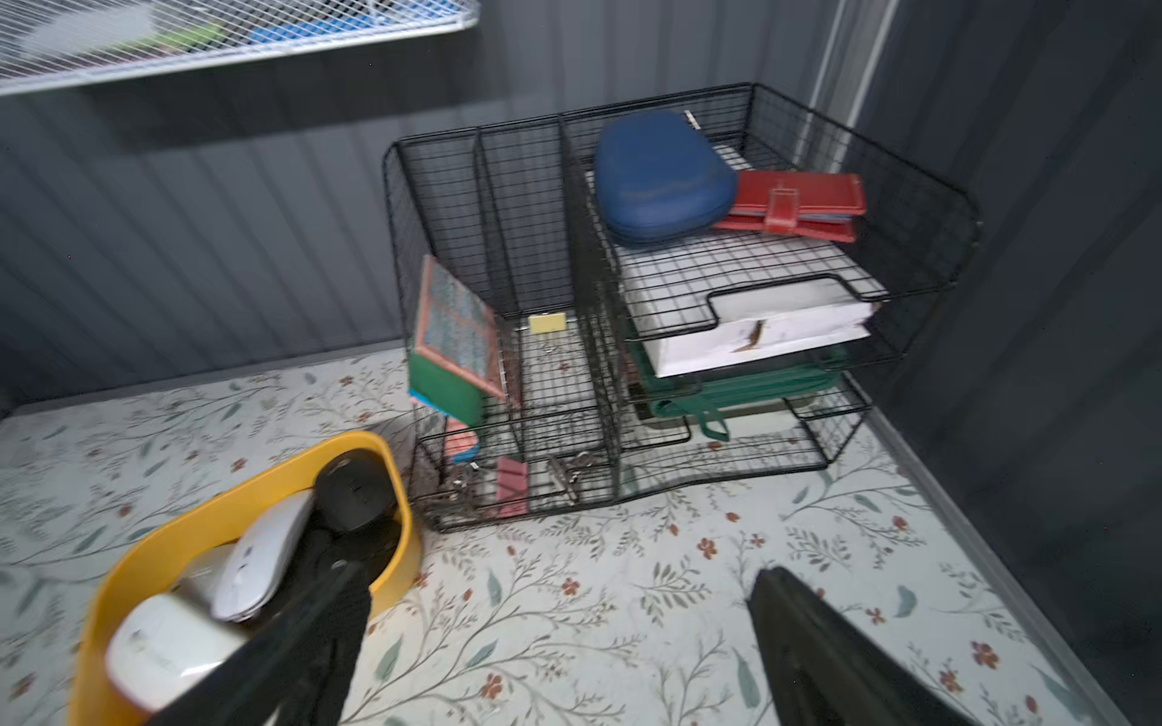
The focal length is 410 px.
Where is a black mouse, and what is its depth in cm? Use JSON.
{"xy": [353, 482], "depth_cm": 40.4}
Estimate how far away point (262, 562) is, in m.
0.342
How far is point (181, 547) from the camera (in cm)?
38.3
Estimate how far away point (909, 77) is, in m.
0.397
